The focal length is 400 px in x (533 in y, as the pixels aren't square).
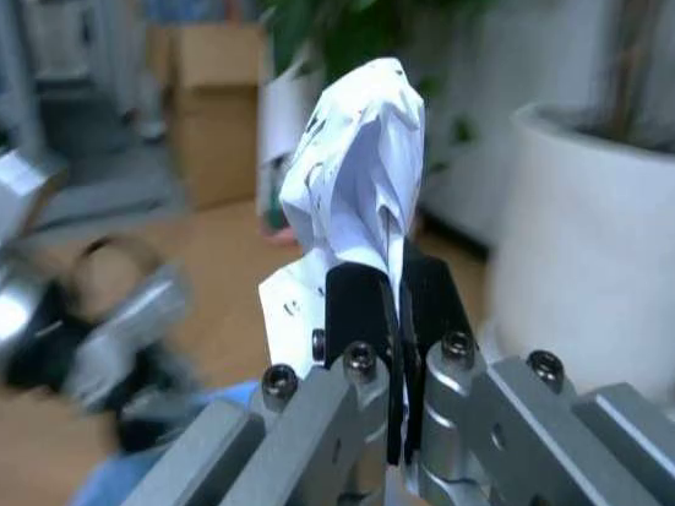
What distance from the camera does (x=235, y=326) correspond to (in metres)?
1.145

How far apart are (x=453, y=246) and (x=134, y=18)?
5.698ft

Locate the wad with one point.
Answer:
(360, 146)

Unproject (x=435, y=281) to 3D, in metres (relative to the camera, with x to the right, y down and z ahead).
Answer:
(0.027, 0.006, 0.110)

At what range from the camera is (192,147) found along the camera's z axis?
5.208 ft

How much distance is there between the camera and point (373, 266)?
11.6 centimetres

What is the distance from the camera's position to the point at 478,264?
1486 mm

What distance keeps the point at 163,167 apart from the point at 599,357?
1837mm

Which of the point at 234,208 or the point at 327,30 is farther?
the point at 234,208

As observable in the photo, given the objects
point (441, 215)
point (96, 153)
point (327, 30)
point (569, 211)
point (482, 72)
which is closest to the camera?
point (569, 211)

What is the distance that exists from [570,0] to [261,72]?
106.5 cm

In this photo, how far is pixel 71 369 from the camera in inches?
11.04

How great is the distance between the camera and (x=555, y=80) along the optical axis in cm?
118.5

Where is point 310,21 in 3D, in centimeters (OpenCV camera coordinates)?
(-7.2, -46.0, 104.6)

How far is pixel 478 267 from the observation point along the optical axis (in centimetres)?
146.5

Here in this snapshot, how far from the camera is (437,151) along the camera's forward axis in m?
1.585

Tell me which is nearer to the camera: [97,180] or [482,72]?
[482,72]

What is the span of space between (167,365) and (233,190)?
4.872 ft
